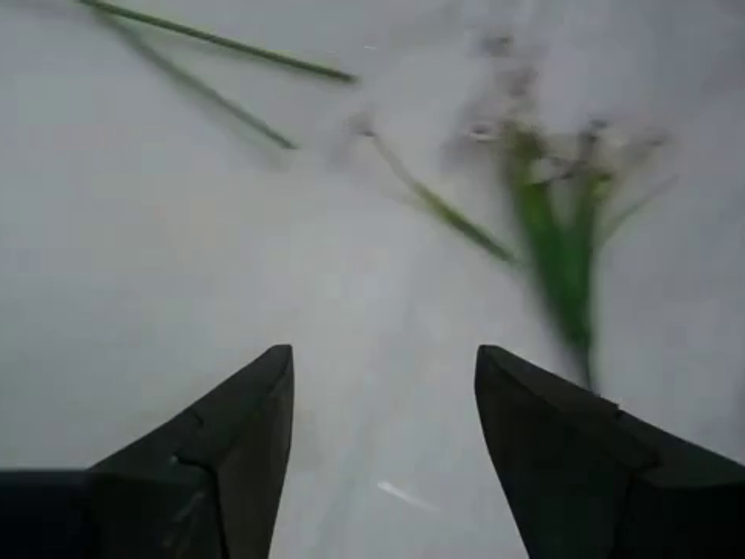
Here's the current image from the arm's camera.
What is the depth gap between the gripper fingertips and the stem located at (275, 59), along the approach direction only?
Looks like 10.1 inches.

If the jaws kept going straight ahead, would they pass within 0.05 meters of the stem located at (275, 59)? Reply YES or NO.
NO

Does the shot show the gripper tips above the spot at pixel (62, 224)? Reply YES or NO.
NO.

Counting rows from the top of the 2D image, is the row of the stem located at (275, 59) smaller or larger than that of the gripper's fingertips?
The row number is smaller for the stem located at (275, 59).

